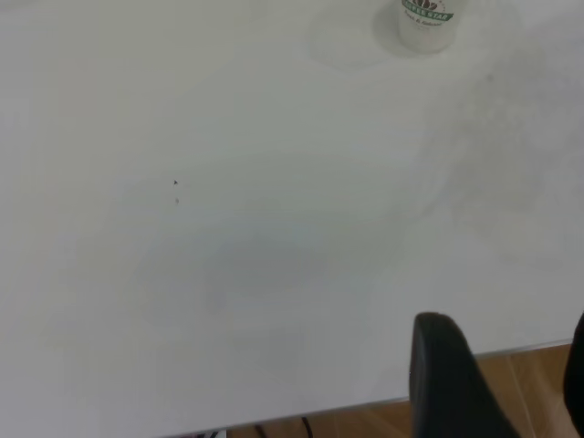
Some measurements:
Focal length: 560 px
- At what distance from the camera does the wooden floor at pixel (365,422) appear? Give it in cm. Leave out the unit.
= 61.5
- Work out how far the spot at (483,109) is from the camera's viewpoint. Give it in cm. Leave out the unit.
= 58.1
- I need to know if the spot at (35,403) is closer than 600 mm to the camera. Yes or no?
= Yes.
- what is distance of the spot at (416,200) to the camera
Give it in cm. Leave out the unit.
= 53.7
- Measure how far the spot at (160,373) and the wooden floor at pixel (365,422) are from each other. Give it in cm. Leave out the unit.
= 25.5
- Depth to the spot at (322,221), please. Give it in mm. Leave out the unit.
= 529
